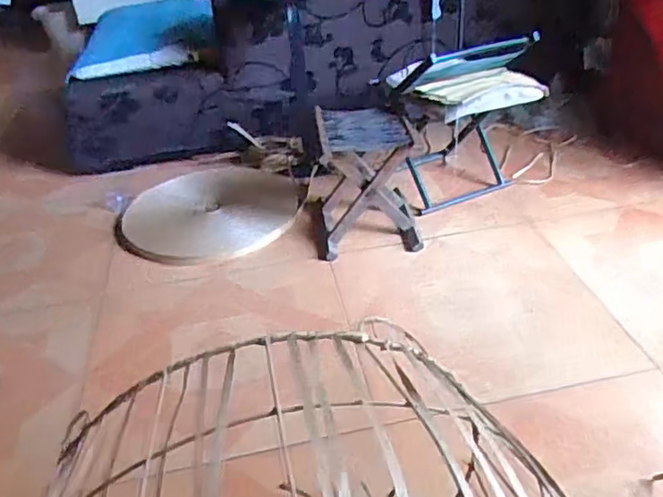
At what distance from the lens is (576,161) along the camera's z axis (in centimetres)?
196.2

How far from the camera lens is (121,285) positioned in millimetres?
1502

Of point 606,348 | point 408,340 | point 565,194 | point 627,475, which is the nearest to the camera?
point 408,340

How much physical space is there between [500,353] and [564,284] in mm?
319

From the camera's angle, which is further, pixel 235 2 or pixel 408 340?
pixel 235 2

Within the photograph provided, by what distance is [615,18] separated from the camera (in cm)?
191.3

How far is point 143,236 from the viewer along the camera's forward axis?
181.7cm

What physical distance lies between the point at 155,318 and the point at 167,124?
822mm

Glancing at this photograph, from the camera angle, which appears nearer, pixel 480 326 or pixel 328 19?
pixel 480 326

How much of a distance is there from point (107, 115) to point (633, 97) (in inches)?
67.90

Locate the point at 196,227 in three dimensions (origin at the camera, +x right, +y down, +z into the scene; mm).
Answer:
(-405, -63, 1844)

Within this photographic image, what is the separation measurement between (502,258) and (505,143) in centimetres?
62.6

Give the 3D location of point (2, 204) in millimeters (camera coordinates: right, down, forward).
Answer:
(-1029, -139, 1942)

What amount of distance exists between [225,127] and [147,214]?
0.430 metres

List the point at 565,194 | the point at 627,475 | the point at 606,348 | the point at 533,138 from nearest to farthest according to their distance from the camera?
the point at 627,475 < the point at 606,348 < the point at 565,194 < the point at 533,138

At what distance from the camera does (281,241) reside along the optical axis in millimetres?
1648

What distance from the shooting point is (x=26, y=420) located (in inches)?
50.37

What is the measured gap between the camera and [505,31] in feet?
6.596

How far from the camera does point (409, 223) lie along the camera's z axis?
166.0cm

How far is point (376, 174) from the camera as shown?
61.58 inches

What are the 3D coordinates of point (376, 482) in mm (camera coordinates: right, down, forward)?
(78, 410, 1063)

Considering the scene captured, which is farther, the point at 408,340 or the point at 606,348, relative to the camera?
the point at 606,348

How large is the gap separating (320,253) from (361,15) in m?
0.833
